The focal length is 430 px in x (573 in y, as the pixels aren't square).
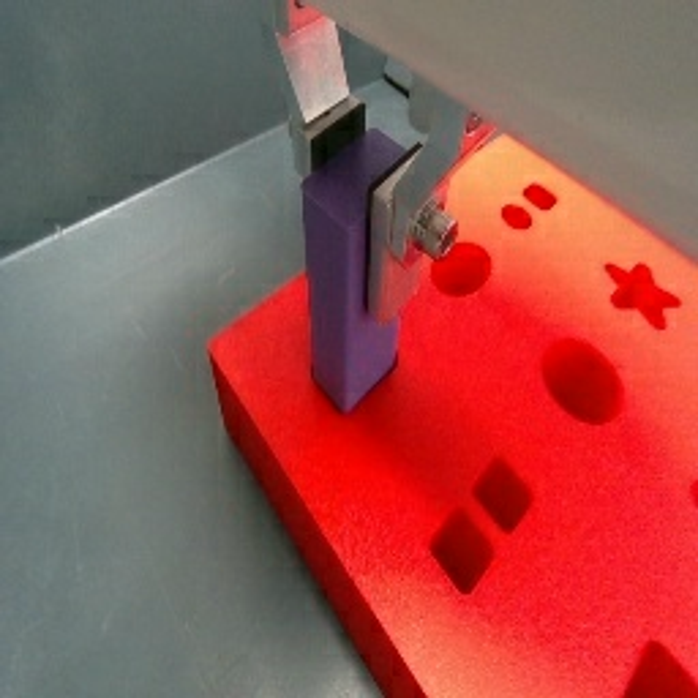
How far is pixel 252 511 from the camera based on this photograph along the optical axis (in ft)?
0.66

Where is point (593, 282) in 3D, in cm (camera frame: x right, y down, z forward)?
(13.1, -2.6, 22.0)

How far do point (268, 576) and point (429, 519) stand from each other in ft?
0.26

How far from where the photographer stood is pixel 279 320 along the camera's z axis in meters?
0.20

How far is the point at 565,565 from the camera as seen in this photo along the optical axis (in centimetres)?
14.7

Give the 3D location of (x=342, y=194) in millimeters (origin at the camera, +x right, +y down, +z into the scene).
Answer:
(0, -36, 132)

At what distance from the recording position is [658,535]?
15.5 centimetres

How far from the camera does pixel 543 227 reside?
0.24 m

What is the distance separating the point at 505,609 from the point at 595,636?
1.14 inches

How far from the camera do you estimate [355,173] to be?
13.5 cm

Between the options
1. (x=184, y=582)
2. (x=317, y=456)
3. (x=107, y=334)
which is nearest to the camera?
(x=317, y=456)

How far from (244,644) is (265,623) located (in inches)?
0.41

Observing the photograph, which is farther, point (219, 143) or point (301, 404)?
point (219, 143)

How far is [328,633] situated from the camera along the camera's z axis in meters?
0.18

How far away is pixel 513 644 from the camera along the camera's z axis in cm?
13.4

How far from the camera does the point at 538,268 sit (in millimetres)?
223

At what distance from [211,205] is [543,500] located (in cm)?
26.0

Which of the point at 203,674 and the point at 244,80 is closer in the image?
the point at 203,674

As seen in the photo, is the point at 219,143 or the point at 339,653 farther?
the point at 219,143

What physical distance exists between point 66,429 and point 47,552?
49mm

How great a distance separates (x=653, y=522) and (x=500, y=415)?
60 mm

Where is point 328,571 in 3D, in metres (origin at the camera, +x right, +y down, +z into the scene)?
(-0.005, 0.064, 0.162)

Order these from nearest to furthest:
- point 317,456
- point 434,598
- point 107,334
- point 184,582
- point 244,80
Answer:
point 434,598, point 317,456, point 184,582, point 107,334, point 244,80
